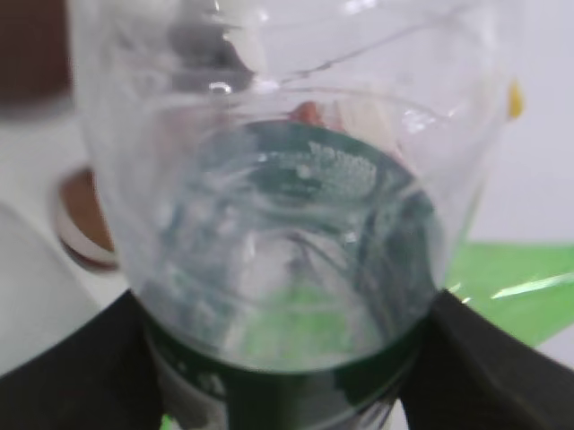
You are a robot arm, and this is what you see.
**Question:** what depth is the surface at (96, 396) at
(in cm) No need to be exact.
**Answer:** Its depth is about 7 cm.

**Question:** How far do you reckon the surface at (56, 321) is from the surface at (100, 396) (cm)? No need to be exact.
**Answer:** Straight line: 14 cm.

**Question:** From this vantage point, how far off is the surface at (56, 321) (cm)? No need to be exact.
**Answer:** Its depth is about 19 cm.

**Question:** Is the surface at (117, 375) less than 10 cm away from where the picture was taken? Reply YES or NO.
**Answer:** YES.

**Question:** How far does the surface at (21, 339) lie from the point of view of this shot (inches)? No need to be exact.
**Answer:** Approximately 7 in.

